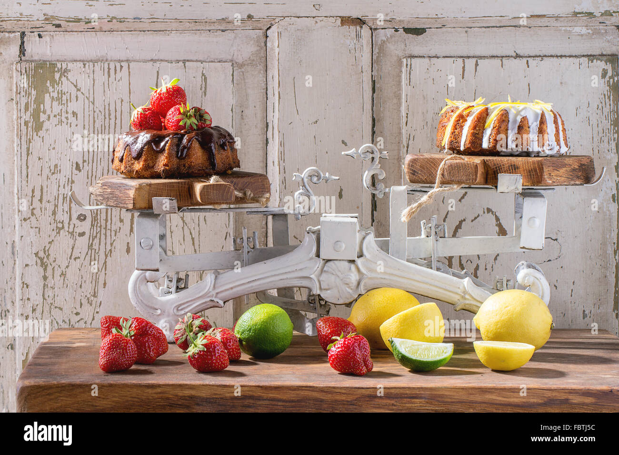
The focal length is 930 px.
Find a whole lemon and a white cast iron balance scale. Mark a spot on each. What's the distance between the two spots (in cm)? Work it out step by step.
Whole lemon: pixel (514, 318), depth: about 92.1 cm
White cast iron balance scale: pixel (330, 255), depth: about 97.8 cm
Offset across the image: about 19.0 cm
Depth offset = 97.8 - 92.1 = 5.7 cm
Total distance = sqrt(offset across the image^2 + depth offset^2) = sqrt(19.0^2 + 5.7^2) = 19.8 cm
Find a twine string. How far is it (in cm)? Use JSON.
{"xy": [432, 192], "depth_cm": 94.9}
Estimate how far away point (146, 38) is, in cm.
115.7
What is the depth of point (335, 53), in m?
1.158
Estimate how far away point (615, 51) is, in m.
1.148
